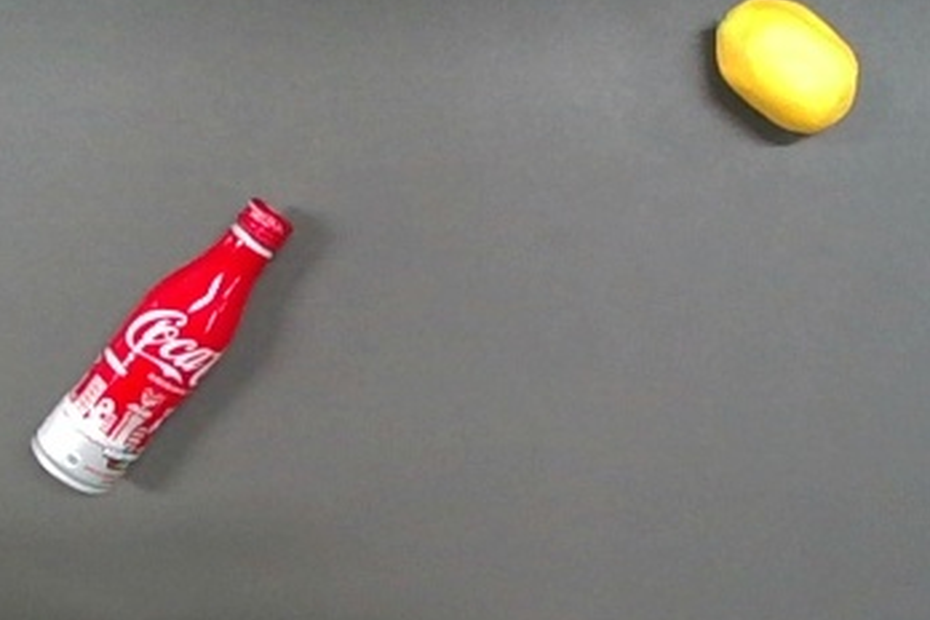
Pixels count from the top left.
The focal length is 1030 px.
(1) Width of the bottle please. (in cm) Number only.
Solution: 4.9
(2) Figure out the length of the bottle. (in cm) Number only.
Solution: 19.1
(3) Find the real distance, not the image one, between the red cap at (257, 220) and the bottle at (183, 327). (in cm) Number only.
Solution: 7.2
(4) Tell me the distance from the viewpoint to the red cap. (in cm) Number only.
Solution: 56.2
